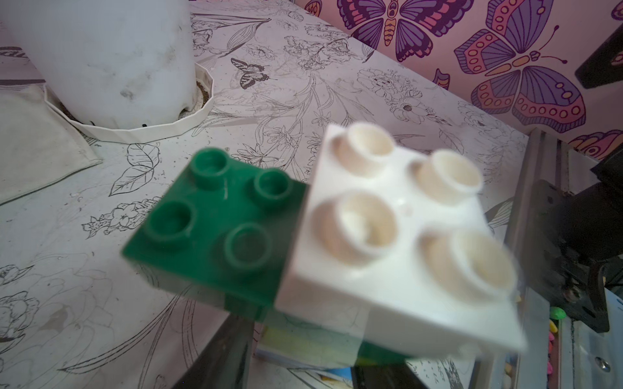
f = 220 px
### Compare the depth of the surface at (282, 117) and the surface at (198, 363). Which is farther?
the surface at (282, 117)

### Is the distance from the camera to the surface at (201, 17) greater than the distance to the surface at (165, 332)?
yes

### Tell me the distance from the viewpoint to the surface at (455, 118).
41.6cm

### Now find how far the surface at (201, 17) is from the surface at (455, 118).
54.4cm

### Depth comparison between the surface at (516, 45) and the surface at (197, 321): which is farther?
the surface at (516, 45)

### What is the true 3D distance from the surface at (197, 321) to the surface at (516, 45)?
63.5cm

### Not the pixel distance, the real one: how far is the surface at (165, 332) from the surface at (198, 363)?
11.3cm

